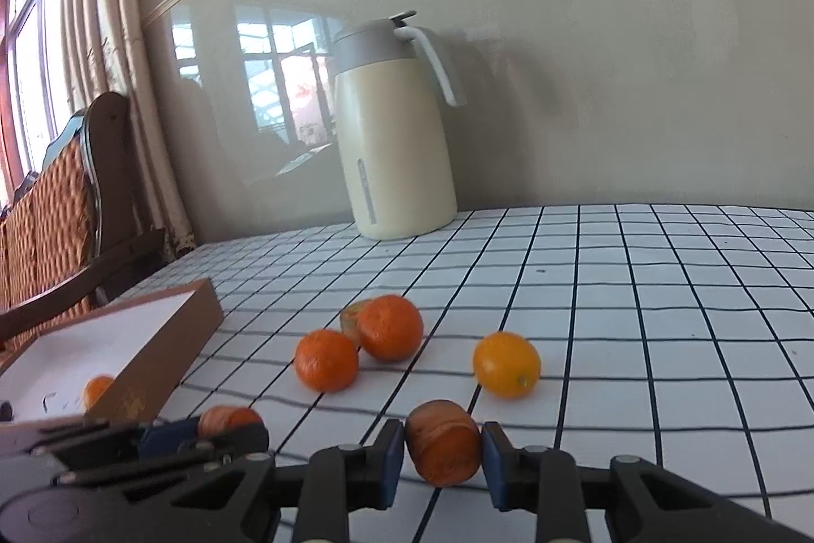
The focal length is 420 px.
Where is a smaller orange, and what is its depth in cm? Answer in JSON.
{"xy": [325, 361], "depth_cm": 23.6}
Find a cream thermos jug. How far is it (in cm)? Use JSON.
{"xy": [391, 139], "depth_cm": 44.0}
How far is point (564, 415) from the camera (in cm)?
20.0
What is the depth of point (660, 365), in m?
0.216
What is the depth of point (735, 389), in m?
0.184
